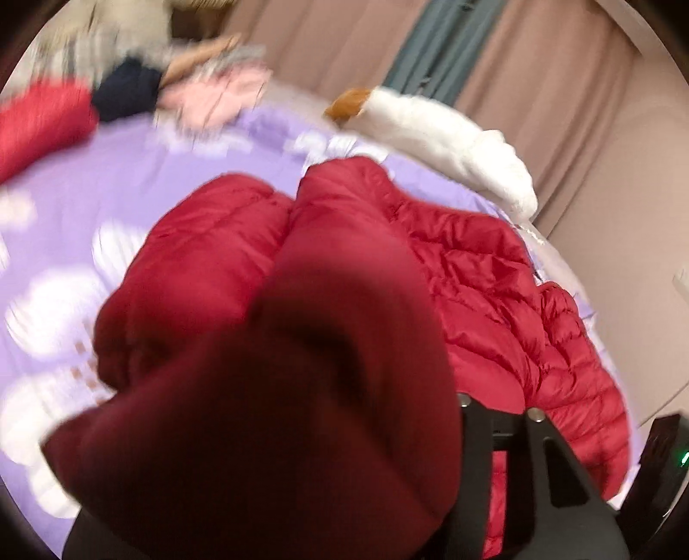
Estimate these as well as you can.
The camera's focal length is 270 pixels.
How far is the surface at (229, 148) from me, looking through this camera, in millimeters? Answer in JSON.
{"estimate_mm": 424}

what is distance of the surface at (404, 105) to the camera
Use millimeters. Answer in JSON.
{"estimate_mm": 549}

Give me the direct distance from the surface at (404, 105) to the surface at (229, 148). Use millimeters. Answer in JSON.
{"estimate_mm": 435}

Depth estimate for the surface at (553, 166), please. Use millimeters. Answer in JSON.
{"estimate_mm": 1076}

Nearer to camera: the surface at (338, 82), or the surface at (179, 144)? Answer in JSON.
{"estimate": "surface at (179, 144)"}

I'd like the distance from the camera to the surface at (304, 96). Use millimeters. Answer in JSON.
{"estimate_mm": 999}

